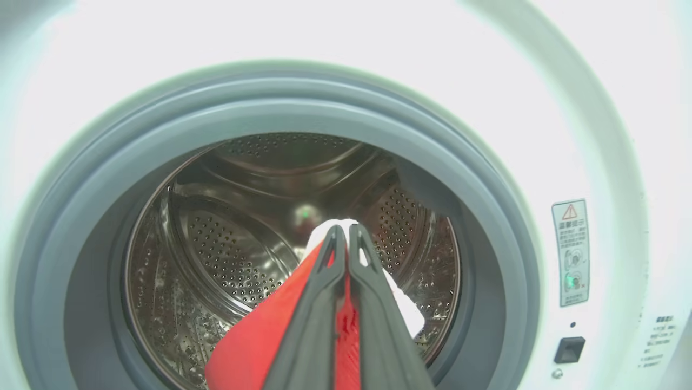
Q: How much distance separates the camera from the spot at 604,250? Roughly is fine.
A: About 16cm
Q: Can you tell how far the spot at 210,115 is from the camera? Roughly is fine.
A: About 12cm
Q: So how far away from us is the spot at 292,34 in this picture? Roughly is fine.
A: About 11cm
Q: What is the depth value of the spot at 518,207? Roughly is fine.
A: About 14cm
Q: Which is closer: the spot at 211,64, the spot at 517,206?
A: The spot at 211,64
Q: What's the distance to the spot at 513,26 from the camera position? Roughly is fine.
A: About 12cm
